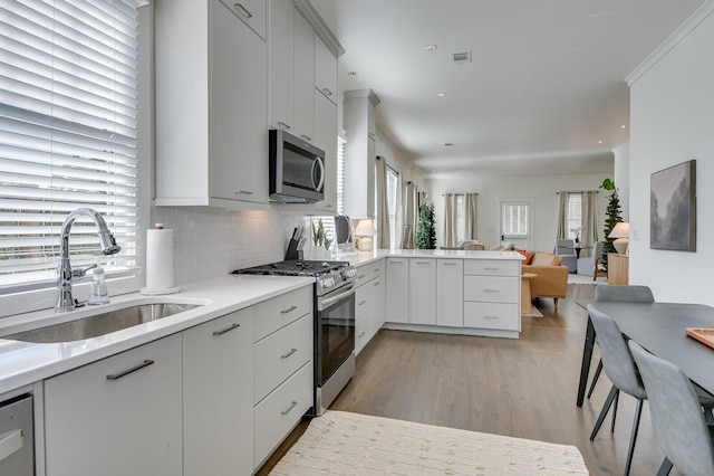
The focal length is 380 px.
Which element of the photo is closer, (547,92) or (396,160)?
(547,92)

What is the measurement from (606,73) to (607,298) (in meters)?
2.88

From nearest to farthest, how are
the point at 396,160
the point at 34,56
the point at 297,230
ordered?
the point at 34,56 → the point at 297,230 → the point at 396,160

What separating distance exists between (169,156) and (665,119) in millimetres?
4320

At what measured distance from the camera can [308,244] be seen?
384cm

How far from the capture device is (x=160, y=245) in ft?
5.91

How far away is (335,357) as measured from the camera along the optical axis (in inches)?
102

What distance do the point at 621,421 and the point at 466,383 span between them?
98cm

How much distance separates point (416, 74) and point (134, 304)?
3.64 meters

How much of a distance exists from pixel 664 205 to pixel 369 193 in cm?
304

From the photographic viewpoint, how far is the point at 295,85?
2.69m

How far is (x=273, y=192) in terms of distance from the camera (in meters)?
2.41

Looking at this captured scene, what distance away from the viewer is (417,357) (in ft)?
11.6

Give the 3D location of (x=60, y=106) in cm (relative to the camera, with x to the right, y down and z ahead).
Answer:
(-114, -51, 148)

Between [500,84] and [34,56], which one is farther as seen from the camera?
[500,84]

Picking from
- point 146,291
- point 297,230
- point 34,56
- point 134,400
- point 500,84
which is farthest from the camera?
point 500,84

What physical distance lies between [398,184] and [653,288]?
5.01 meters

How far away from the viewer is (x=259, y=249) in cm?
292

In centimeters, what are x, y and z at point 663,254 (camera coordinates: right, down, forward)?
(298, 16, 374)

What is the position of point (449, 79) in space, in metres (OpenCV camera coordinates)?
(1.03, -1.77, 4.31)

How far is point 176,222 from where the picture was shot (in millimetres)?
2100

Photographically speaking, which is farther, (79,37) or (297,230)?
(297,230)

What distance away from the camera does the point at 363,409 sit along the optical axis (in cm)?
252
